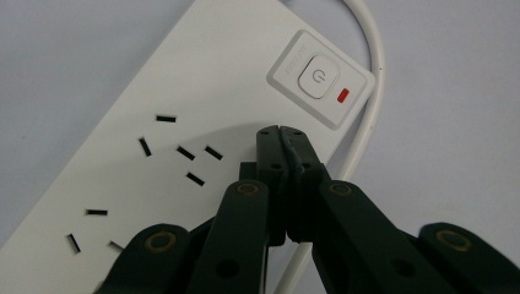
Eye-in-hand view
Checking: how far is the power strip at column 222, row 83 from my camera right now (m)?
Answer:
Estimated at 0.110 metres.
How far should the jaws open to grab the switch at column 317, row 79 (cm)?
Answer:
Best guess: 1.3 centimetres.
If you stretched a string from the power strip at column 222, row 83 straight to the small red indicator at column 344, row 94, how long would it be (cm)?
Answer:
Estimated: 5.3 centimetres.
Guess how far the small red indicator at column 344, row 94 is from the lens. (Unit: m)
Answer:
Somewhere near 0.117 metres.
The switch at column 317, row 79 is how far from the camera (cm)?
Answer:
I'd estimate 11.4 centimetres.
